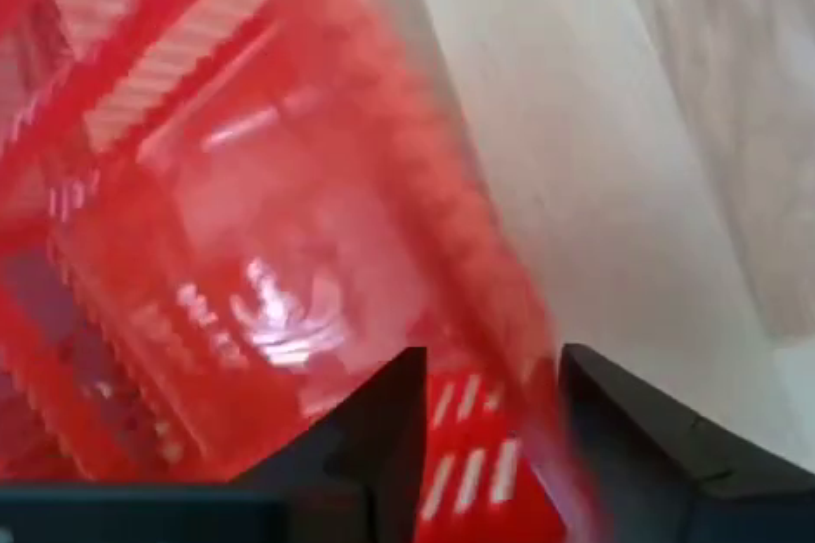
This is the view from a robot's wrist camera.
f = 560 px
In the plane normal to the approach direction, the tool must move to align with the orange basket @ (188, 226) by 8.4 cm left and 1.2 cm up.
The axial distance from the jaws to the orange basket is 6.0 cm.
